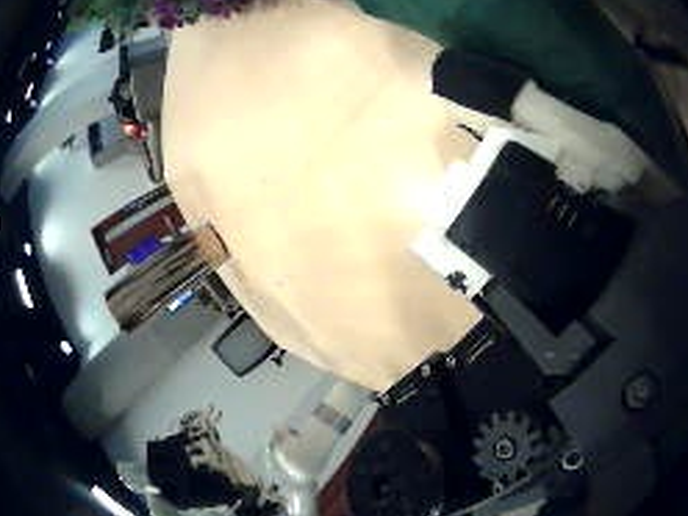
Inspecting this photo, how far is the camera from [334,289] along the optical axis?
0.237 meters

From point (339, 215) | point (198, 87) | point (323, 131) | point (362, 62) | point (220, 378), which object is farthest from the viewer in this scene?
point (220, 378)

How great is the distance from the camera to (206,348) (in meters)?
2.378

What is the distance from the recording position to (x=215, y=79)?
0.158 meters

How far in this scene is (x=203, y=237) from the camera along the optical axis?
402mm

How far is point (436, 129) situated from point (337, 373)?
55.6cm

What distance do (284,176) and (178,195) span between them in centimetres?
59.5

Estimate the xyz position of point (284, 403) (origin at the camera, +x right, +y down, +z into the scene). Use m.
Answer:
(-0.645, 1.523, 1.953)

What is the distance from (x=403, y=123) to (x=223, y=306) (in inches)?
63.46

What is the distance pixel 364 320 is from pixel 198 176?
1.230 feet

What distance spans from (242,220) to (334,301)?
6.87 inches

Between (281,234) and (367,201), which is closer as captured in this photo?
(367,201)

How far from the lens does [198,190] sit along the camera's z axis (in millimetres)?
368

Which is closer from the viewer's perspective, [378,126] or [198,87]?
[378,126]

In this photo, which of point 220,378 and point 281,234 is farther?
point 220,378

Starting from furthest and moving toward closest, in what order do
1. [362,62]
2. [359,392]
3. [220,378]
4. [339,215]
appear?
[220,378]
[359,392]
[339,215]
[362,62]

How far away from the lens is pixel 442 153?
0.294 feet

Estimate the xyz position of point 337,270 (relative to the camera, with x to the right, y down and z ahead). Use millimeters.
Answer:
(-7, 13, 210)

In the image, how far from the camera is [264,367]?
2.294 m

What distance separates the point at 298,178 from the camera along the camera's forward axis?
0.166 metres

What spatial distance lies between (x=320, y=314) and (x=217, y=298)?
1.364 meters

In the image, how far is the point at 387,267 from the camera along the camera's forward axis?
165 mm

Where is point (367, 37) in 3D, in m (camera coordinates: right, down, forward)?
(0.008, -0.112, 0.071)
